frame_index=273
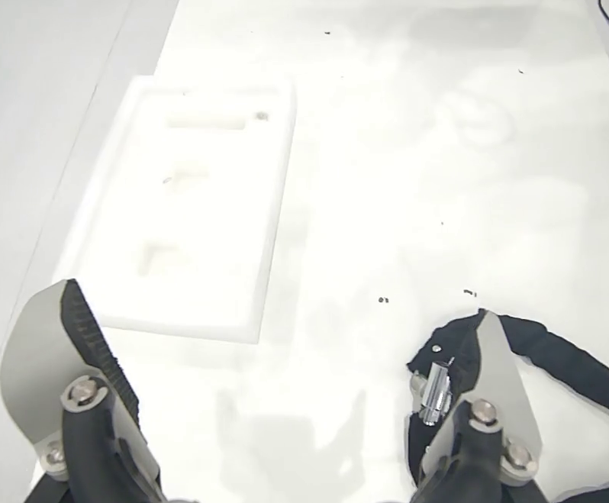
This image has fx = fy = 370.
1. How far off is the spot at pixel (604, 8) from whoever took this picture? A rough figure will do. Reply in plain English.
Looks like 147 centimeters.
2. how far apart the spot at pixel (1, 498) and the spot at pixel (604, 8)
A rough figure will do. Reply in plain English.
About 260 centimeters, straight-line.
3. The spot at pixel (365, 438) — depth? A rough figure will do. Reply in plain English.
It's 29 centimeters away.
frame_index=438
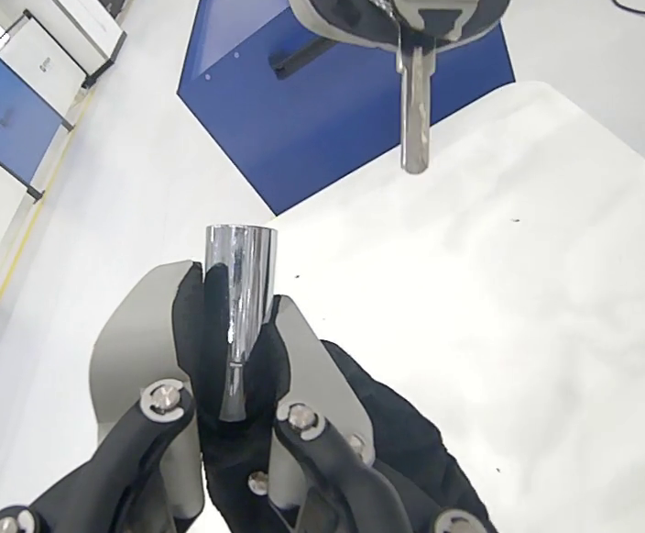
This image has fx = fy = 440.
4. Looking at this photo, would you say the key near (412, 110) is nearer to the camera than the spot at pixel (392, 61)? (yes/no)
Yes
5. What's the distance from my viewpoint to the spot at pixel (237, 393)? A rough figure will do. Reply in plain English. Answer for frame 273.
Estimated at 31 centimeters.
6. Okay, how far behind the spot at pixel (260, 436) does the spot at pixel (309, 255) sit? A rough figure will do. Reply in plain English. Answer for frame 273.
It's 8 centimeters deeper.
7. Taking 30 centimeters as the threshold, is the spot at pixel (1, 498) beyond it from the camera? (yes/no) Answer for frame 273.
Yes
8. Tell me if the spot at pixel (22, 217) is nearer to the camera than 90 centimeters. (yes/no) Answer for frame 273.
No
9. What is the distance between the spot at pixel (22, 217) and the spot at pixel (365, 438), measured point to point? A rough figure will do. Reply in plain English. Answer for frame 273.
The distance is about 136 centimeters.
